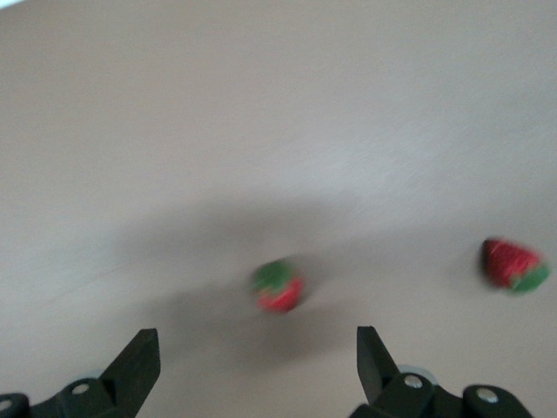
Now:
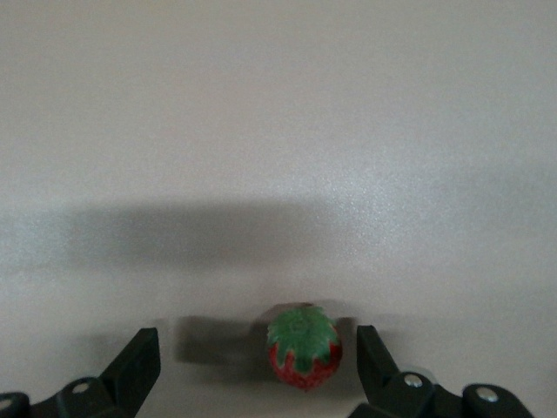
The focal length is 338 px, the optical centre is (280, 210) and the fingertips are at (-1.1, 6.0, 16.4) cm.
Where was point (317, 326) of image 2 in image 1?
[281, 269]
